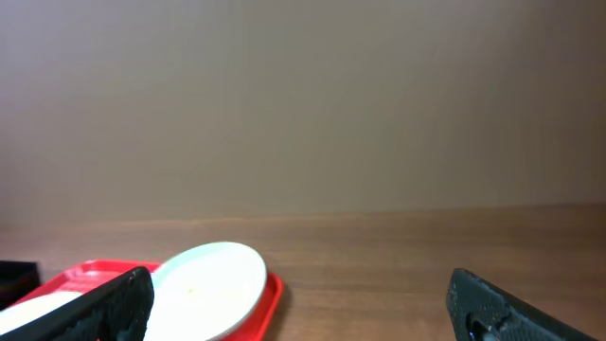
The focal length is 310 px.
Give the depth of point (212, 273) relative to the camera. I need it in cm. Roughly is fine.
around 47 centimetres
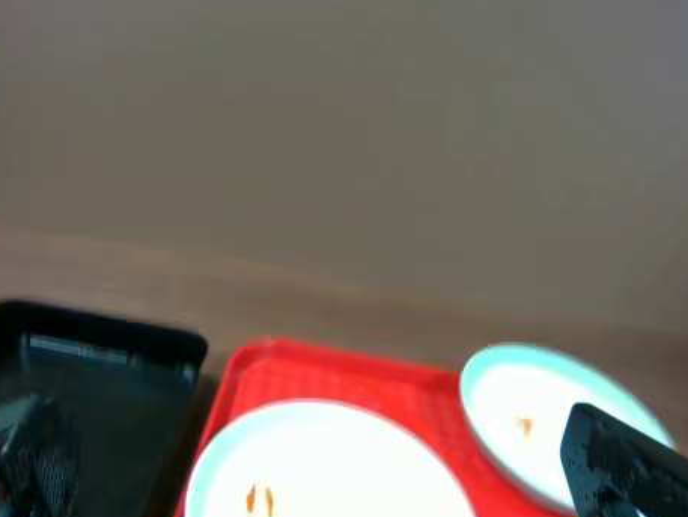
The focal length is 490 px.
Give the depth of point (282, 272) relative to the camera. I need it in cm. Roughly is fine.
around 63 centimetres
